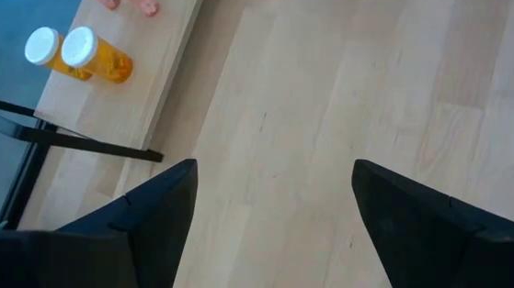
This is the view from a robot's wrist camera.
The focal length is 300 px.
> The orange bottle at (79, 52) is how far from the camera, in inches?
~12.3 in
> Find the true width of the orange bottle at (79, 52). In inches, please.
~1.5 in
